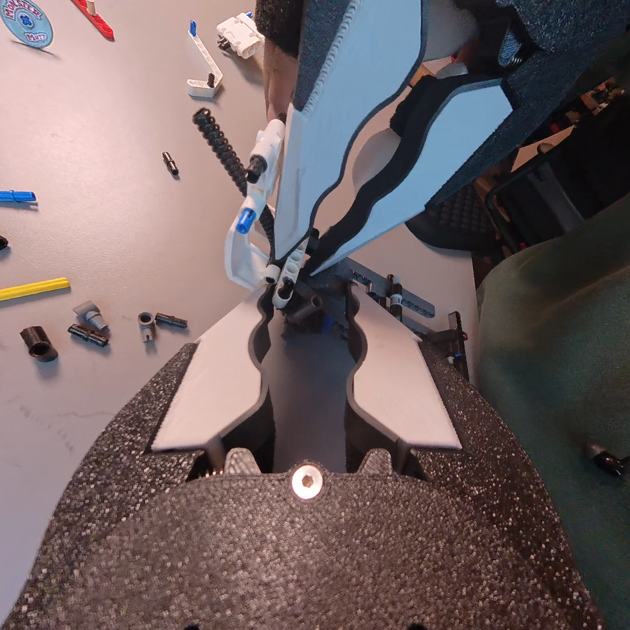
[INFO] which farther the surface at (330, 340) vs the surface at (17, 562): surface at (330, 340)
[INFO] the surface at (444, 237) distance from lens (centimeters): 31.0
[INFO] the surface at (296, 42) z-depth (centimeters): 8.7
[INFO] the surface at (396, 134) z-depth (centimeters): 12.0
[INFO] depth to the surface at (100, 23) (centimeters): 20.4
